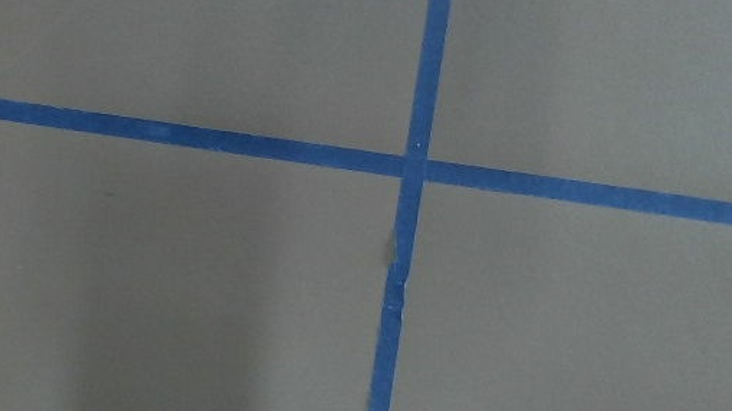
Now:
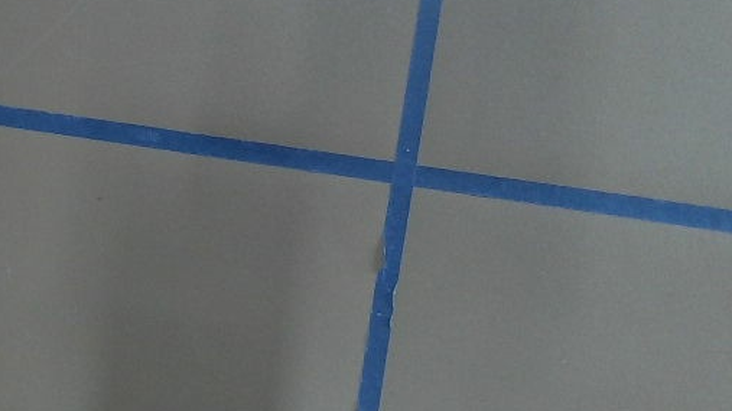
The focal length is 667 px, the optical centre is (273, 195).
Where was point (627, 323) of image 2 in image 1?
[632, 313]
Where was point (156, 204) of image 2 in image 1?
[166, 199]
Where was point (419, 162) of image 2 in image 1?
[429, 156]
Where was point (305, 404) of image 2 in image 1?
[317, 396]
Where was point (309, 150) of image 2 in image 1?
[320, 145]
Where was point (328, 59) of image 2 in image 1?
[338, 53]
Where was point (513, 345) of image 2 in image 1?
[521, 336]
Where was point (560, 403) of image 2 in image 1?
[567, 391]
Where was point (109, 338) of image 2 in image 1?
[120, 333]
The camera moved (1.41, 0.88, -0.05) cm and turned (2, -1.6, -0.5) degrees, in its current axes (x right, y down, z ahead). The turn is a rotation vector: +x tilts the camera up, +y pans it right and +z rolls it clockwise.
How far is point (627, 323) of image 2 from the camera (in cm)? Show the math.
Match in image 1: (632, 313)
Lens distortion: small
Without the rotation = (632, 313) rotated by (-2, 1.6, 0.5) degrees = (658, 343)
Disparity in x = 658 - 627 = 31 px
Pixels from centre = 658 - 273 = 385 px
Depth = (focal length × move right - pixels from centre × move ahead) / disparity = (667 × 1.41 - 385 × (-0.05)) / 31 = (940.47 - (-19.25)) / 31 = 959.72 / 31 = 31.0 cm
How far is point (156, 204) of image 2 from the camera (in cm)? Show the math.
Match in image 1: (166, 199)
Lens distortion: small
Without the rotation = (166, 199) rotated by (-2, 1.6, 0.5) degrees = (185, 221)
Disparity in x = 185 - 156 = 29 px
Pixels from centre = 185 - 273 = -88 px
Depth = (focal length × move right - pixels from centre × move ahead) / disparity = (667 × 1.41 - (-88) × (-0.05)) / 29 = (940.47 - 4.4) / 29 = 936.07 / 29 = 32.3 cm
